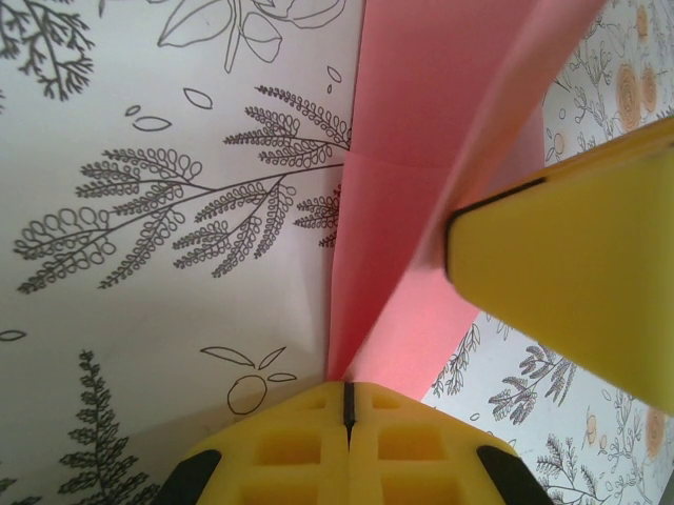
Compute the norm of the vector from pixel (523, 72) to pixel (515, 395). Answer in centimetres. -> 11.2
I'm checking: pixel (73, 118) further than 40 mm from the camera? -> yes
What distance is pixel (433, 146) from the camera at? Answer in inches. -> 3.5
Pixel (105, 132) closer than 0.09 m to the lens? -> yes
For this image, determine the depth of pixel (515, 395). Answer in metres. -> 0.149
